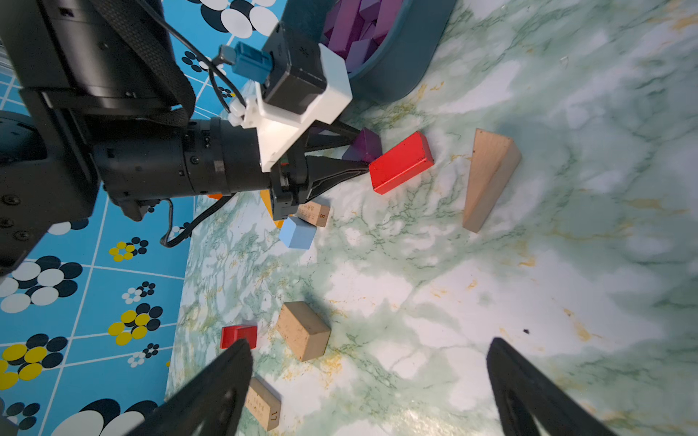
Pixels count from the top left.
Find the distance between point <549, 399> and the camera.
About 2.5 inches from the camera.
Please estimate how far point <243, 286> lies from point <529, 401>.
I'd say 16.3 inches.
depth from camera for point <233, 132>
The camera is 7.8 inches from point <233, 132>.
